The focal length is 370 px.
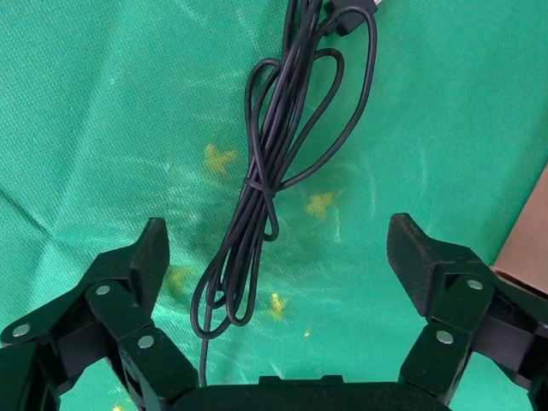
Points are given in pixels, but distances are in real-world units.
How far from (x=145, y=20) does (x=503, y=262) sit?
0.222 m

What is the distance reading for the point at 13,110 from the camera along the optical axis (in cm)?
13.1

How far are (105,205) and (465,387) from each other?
0.250m

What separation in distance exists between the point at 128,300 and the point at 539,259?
216 mm

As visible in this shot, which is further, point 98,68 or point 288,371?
point 288,371

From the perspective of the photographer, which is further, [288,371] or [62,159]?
[288,371]

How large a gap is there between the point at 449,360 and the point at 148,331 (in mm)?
65

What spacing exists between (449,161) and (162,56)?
0.478 feet

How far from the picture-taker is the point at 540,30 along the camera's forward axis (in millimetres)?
186

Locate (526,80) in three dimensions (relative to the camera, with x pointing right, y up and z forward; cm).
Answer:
(12.5, 6.2, 19.2)

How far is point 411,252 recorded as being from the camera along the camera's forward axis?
13.4 centimetres

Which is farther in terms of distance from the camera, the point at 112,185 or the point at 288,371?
the point at 288,371

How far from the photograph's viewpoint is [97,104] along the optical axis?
0.454ft

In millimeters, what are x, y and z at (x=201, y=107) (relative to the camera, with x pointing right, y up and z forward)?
(-29, 40, 150)

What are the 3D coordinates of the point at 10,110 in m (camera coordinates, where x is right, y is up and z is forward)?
(-0.096, 0.035, 0.131)

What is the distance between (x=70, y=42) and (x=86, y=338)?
0.103 metres

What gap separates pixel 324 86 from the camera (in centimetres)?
16.2

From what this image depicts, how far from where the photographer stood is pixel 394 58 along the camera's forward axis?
169 millimetres

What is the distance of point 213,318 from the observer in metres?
0.180

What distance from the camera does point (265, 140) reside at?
14.8cm

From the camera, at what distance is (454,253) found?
0.406ft
